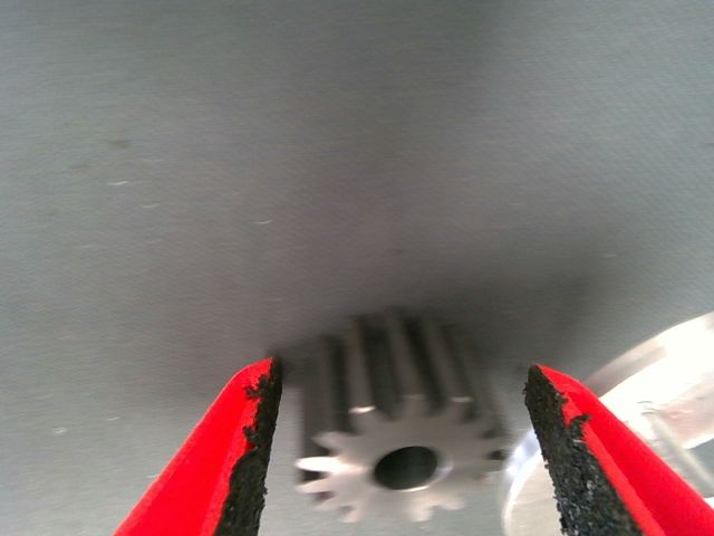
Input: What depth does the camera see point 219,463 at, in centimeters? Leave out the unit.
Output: 6.7
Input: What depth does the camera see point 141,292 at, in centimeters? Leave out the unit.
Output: 8.3
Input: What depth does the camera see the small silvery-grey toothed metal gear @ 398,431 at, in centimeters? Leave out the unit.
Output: 7.8
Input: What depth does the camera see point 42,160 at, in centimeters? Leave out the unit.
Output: 6.8
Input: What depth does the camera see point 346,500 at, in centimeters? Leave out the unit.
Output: 8.5
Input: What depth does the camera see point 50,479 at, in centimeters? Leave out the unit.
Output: 11.1
